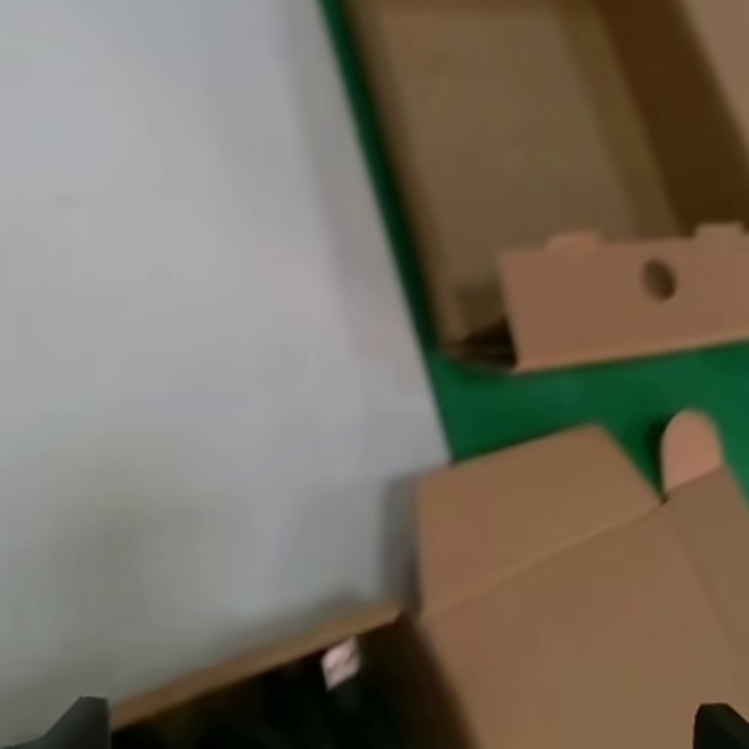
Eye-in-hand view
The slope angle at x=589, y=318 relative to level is 8°.
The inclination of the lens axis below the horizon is 61°.
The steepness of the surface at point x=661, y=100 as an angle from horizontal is 86°.
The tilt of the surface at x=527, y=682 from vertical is 70°.
